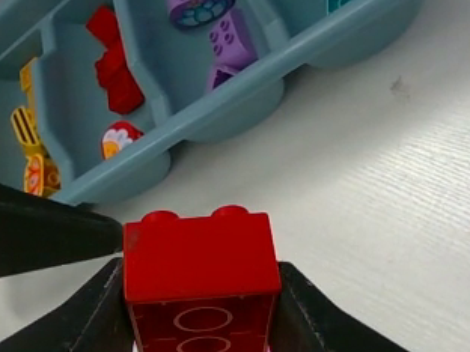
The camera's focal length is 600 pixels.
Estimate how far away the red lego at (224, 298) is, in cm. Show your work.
True span: about 3.0 cm
Endpoints: (129, 307), (278, 294)
Apparent span = sqrt((278 - 129)^2 + (307 - 294)^2) = 150 px
Depth = focal length * true span / apparent span = 600 * 3.0 / 150 = 12.0 cm
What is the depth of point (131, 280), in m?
0.121
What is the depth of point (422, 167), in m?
0.423
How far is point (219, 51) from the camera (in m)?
0.533
